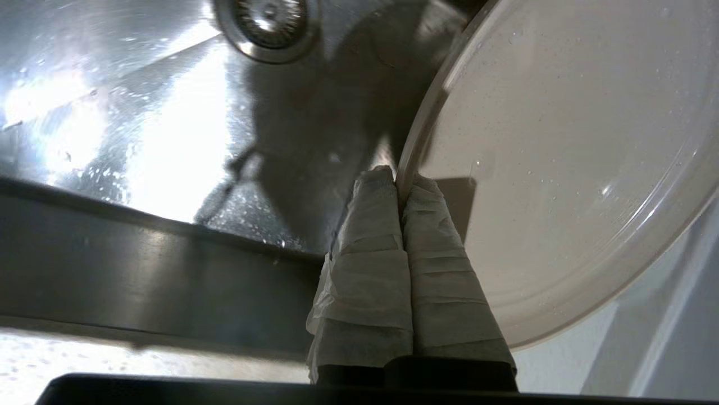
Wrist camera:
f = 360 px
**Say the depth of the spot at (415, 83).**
I'd estimate 46.1 cm.

